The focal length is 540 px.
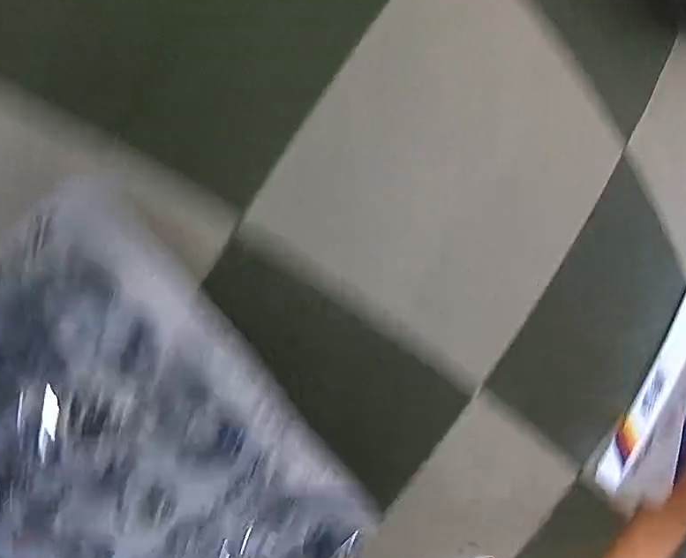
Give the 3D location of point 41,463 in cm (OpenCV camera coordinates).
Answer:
(-5.9, 3.5, 9.0)

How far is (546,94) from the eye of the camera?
128 millimetres

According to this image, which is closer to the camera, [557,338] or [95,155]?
[95,155]

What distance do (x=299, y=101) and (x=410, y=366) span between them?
0.068 m

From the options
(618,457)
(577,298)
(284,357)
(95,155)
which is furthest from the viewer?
(618,457)

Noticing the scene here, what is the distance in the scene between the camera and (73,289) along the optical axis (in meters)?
0.087

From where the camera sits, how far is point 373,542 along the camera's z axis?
14.6 centimetres

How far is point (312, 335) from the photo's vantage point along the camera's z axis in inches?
4.55

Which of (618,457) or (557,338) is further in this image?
(618,457)

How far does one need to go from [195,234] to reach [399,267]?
4.6 cm

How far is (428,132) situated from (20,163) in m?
0.081

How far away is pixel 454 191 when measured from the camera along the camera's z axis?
0.122m

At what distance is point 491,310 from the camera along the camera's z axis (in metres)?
0.138

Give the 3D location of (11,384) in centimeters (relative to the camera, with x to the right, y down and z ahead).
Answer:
(-6.0, 1.7, 8.4)

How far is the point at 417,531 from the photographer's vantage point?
0.504 feet

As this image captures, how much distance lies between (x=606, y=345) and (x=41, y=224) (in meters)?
0.169

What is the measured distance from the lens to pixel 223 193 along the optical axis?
3.84 inches

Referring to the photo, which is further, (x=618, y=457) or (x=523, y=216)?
(x=618, y=457)

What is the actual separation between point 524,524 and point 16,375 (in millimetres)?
180

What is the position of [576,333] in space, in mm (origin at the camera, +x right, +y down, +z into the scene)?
(74, 13, 160)

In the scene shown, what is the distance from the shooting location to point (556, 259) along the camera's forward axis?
0.145 metres

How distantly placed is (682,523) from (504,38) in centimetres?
26.2

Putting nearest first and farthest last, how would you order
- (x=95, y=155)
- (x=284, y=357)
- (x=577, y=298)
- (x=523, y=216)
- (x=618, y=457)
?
1. (x=95, y=155)
2. (x=284, y=357)
3. (x=523, y=216)
4. (x=577, y=298)
5. (x=618, y=457)
